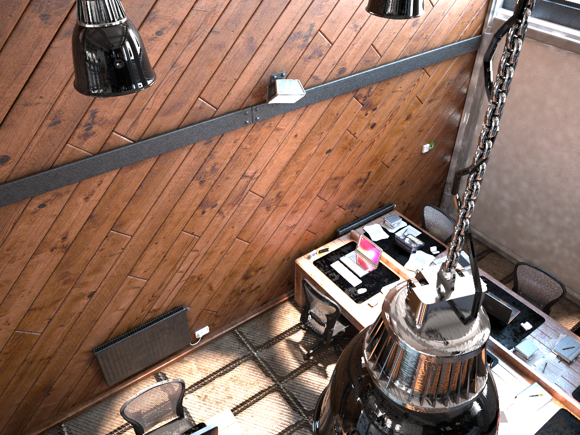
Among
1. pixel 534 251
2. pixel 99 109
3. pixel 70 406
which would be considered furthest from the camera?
pixel 534 251

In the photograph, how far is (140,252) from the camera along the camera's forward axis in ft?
15.7

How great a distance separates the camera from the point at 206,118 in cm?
446

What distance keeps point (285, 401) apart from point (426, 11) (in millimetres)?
4514

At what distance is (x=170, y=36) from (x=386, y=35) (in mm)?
2441

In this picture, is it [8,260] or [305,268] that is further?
[305,268]

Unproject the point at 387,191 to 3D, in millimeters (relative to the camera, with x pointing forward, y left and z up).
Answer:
(6814, -1318, 357)

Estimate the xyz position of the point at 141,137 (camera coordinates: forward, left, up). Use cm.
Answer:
(418, 123, 66)

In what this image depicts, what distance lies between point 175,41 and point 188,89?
1.38 ft

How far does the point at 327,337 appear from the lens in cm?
558

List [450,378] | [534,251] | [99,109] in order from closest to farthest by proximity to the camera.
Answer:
[450,378]
[99,109]
[534,251]

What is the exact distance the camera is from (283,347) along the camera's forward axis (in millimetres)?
6054

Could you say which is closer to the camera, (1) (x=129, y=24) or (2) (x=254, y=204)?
(1) (x=129, y=24)

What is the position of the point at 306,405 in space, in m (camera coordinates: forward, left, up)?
(5.46, -0.18, -2.04)

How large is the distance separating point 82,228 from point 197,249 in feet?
4.15

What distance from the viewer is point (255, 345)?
239 inches

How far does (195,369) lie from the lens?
5.80 metres

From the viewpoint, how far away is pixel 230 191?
509 cm

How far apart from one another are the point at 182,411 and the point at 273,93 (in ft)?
10.3

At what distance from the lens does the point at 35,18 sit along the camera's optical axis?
10.7 ft

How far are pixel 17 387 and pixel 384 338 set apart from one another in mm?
4853

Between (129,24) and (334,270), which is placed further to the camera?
(334,270)

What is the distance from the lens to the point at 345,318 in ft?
19.1
